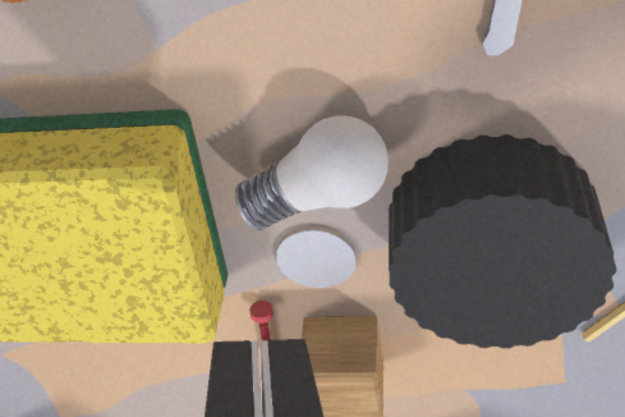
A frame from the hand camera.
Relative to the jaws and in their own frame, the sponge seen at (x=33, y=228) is 5.6 centimetres to the left, 1.1 centimetres up and 4.8 centimetres forward.
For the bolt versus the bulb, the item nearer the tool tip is the bulb.
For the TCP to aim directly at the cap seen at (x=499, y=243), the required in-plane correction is 5.8 centimetres to the right and 1.4 centimetres up.
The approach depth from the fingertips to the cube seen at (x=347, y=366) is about 5.5 centimetres.
